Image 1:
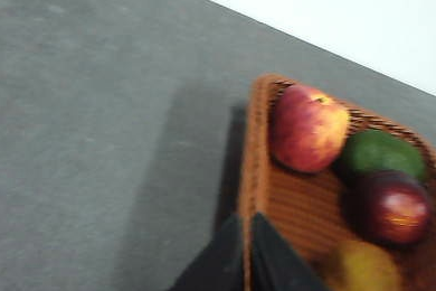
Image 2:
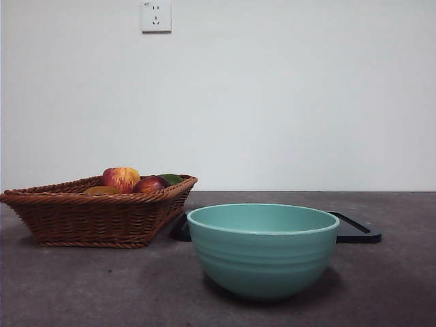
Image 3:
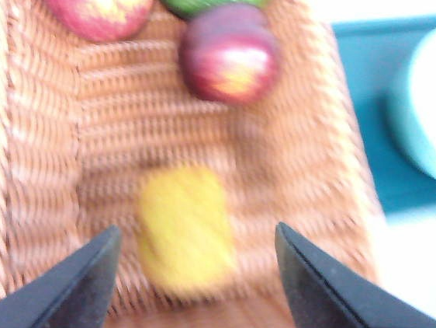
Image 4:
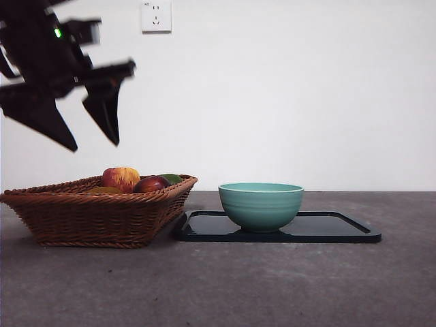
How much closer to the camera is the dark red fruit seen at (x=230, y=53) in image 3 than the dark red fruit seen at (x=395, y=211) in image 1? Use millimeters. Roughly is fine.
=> 192mm
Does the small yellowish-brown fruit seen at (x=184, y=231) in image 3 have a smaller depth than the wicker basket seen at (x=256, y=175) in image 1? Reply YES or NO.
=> YES
